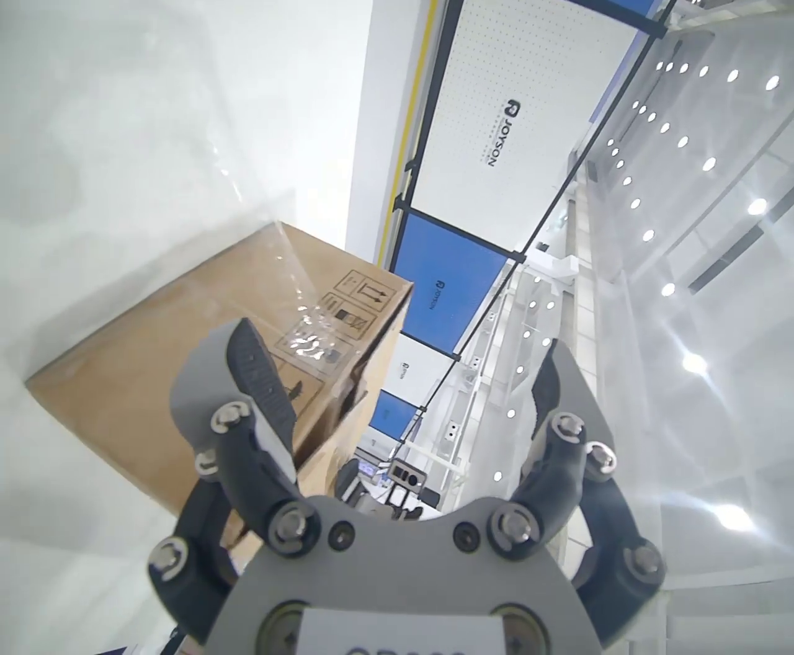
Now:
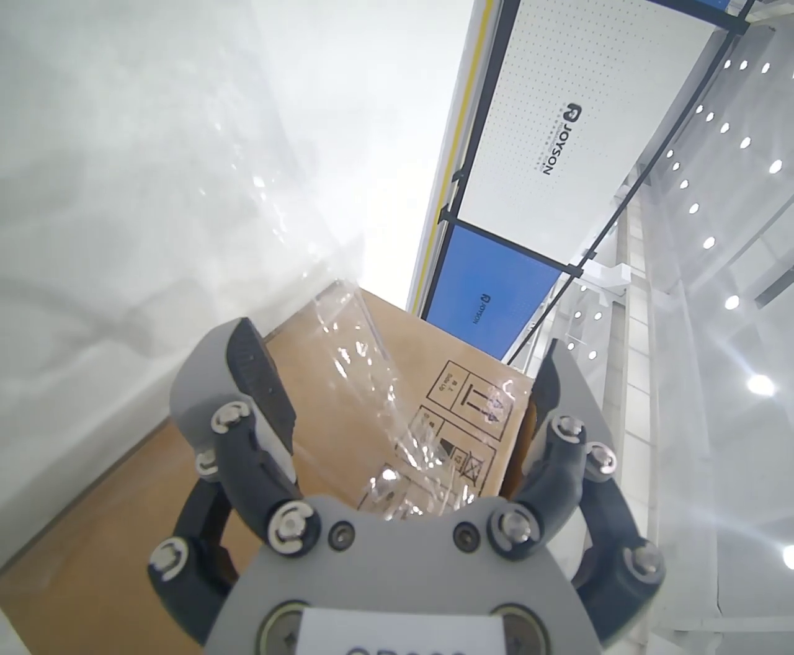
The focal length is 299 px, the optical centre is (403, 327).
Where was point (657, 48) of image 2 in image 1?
[588, 47]
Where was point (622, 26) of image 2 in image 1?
[556, 27]
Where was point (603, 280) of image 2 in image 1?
[554, 270]
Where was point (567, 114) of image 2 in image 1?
[507, 109]
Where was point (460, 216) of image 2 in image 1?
[413, 204]
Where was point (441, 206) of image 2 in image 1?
[396, 195]
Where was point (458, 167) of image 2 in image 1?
[410, 157]
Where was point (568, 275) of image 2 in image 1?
[513, 261]
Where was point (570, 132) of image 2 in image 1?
[511, 126]
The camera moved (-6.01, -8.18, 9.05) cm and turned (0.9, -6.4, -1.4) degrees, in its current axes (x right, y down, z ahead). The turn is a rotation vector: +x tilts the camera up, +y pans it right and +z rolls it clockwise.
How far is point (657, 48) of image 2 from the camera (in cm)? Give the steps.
Match in image 1: (588, 47)
Lens distortion: too large to triangulate
Depth by eye: about 127.3 cm
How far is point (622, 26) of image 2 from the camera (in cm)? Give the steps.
Match in image 1: (556, 27)
Lens distortion: too large to triangulate
Depth by eye: about 128.6 cm
